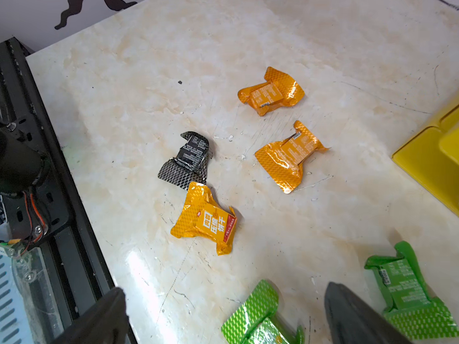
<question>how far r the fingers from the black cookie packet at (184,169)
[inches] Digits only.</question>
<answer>8.4</answer>
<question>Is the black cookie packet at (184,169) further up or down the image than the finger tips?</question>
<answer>up</answer>
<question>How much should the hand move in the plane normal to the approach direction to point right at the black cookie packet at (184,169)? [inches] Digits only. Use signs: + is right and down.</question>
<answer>-2.4, 1.4</answer>
